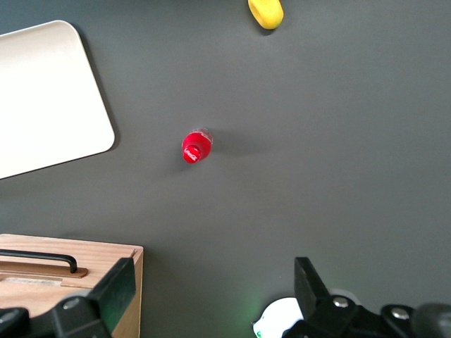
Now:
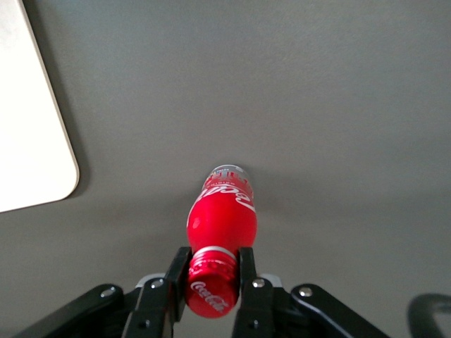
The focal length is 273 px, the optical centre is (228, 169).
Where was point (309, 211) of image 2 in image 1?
[238, 151]
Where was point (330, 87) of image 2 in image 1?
[244, 86]
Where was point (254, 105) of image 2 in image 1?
[205, 97]
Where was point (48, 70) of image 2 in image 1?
[96, 81]
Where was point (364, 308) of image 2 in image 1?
[272, 204]
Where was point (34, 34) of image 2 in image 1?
[88, 63]
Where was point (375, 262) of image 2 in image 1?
[276, 178]
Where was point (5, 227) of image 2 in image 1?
[73, 169]
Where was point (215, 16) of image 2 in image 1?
[183, 52]
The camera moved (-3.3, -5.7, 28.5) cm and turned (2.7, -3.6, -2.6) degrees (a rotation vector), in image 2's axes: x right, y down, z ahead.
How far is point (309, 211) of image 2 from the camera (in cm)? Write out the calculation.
In image 1: (238, 151)
Lens distortion: small
With the camera's turn undone = (238, 151) rotated by (-2.7, 3.6, 2.6) degrees = (256, 165)
Disparity in x = 256 - 309 = -53 px
Pixels from centre = 256 - 228 = 28 px
Depth = (focal length * move right - pixels from centre * move ahead) / disparity = (273 * (-3.3) - 28 * 28.5) / (-53) = (-900.9 - 798) / (-53) = -1698.9 / (-53) = 32.1 cm
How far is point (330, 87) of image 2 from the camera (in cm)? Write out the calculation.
In image 1: (244, 86)
Lens distortion: small
With the camera's turn undone = (244, 86) rotated by (-2.7, 3.6, 2.6) degrees = (264, 101)
Disparity in x = 264 - 330 = -66 px
Pixels from centre = 264 - 228 = 36 px
Depth = (focal length * move right - pixels from centre * move ahead) / disparity = (273 * (-3.3) - 36 * 28.5) / (-66) = (-900.9 - 1026) / (-66) = -1926.9 / (-66) = 29.2 cm
